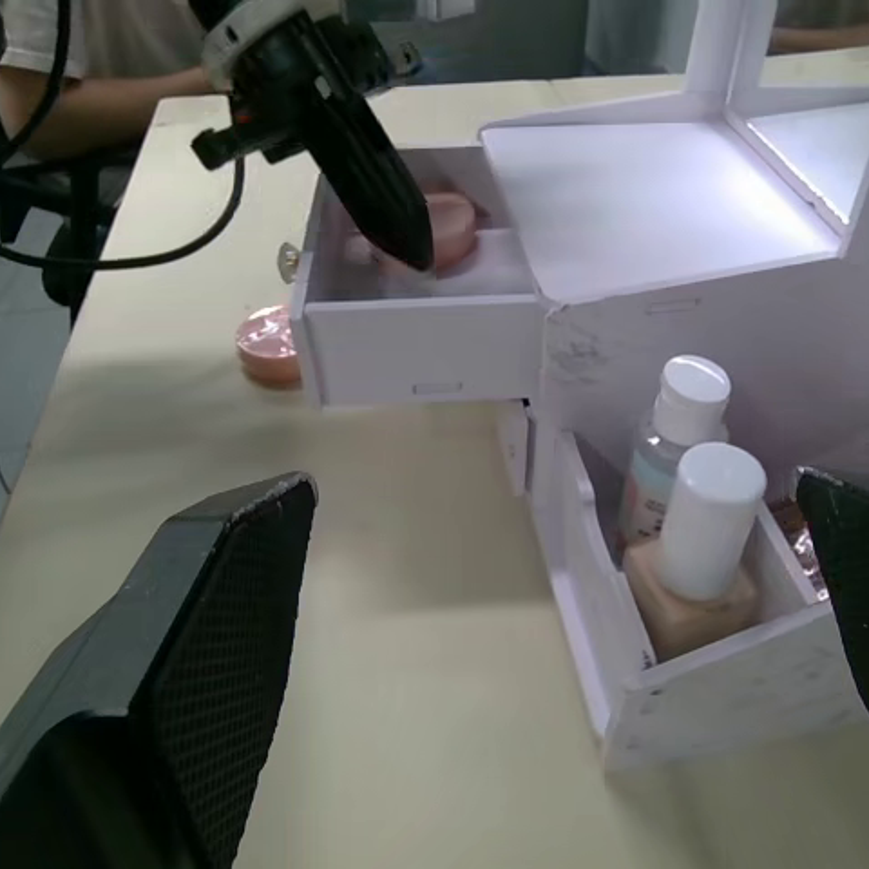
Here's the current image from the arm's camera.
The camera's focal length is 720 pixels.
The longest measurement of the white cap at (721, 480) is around 0.047 m.
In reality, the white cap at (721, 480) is 0.022 m wide.
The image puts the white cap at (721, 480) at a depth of 0.194 m.
